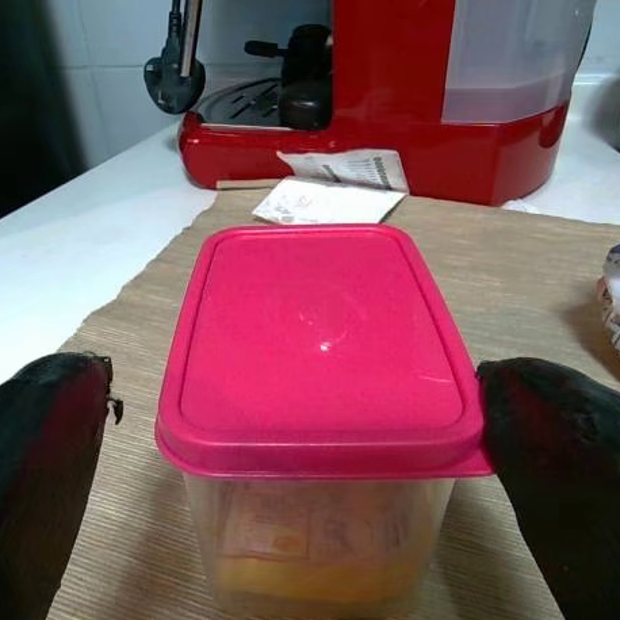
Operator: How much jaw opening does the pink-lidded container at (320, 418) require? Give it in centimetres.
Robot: About 5.7 cm across.
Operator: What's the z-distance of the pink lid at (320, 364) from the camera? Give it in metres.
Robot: 0.108 m from the camera.
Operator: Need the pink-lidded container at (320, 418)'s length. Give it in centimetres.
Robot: Best guess, 9.9 cm.
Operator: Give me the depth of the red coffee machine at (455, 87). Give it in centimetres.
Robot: Estimated at 30.2 cm.
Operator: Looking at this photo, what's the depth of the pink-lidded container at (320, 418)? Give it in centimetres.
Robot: Depth: 9.6 cm.
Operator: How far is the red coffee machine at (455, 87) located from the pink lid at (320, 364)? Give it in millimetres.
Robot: Around 257 mm, point to point.
